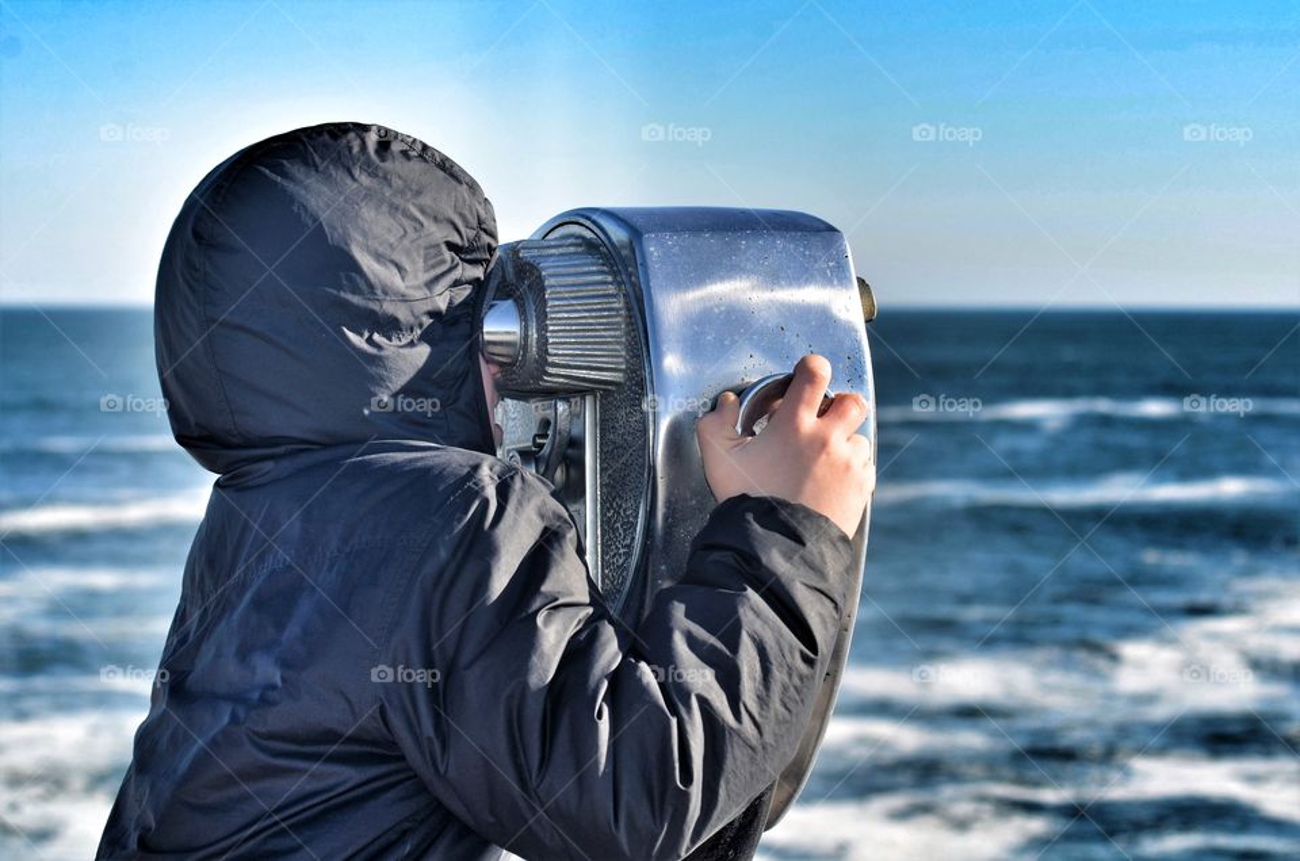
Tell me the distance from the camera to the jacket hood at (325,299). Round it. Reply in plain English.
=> Somewhere near 1.6 m.
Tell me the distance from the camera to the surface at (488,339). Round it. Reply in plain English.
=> Somewhere near 1.7 m.
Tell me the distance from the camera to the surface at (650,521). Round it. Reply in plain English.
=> Somewhere near 1.7 m.
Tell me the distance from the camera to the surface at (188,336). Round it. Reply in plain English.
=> Somewhere near 1.7 m.
